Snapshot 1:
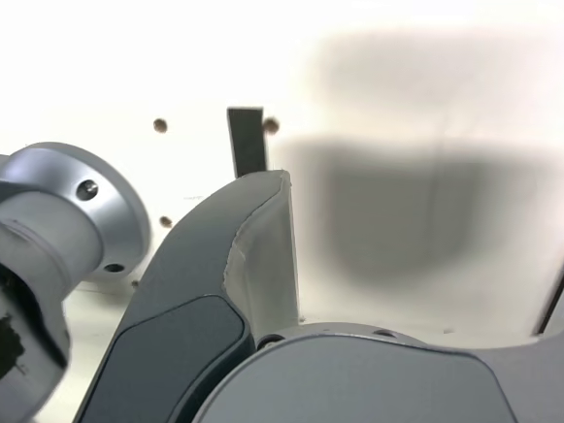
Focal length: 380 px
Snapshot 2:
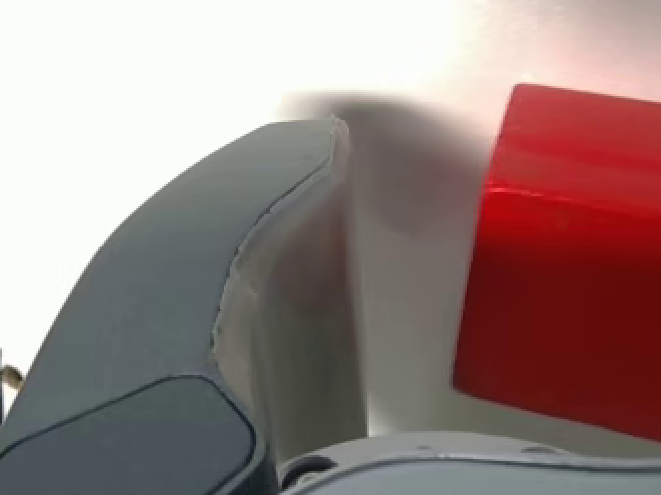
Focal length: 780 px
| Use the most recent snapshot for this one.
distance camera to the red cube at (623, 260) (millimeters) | 107 |
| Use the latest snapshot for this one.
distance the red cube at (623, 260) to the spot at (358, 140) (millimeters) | 63 |
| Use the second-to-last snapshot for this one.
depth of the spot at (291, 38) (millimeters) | 178 |
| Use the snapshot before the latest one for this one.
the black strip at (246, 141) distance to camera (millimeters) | 210 |
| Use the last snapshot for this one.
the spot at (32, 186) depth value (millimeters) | 188 |
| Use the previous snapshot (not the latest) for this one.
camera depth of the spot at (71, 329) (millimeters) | 337 |
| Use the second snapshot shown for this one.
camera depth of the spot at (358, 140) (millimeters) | 154 |
